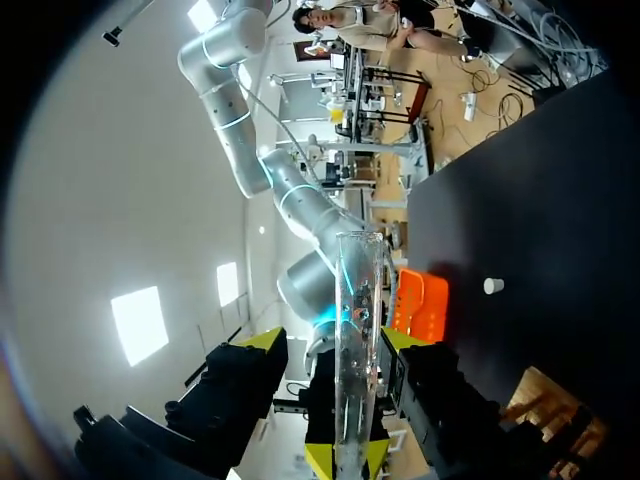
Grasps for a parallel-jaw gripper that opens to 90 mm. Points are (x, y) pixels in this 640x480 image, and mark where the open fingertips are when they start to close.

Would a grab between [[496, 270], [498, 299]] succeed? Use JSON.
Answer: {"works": true}

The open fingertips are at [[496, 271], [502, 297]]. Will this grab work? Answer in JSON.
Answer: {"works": true}

